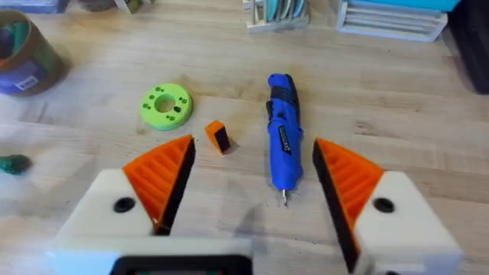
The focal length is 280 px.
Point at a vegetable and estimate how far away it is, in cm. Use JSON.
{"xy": [11, 163], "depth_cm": 45.7}
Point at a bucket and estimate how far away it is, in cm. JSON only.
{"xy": [24, 46], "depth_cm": 46.7}
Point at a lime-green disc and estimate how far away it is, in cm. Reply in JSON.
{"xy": [166, 106], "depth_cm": 50.8}
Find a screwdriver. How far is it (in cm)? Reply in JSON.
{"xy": [284, 139], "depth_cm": 42.8}
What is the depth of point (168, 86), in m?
0.508
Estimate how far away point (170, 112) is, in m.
0.484
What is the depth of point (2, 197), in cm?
45.8
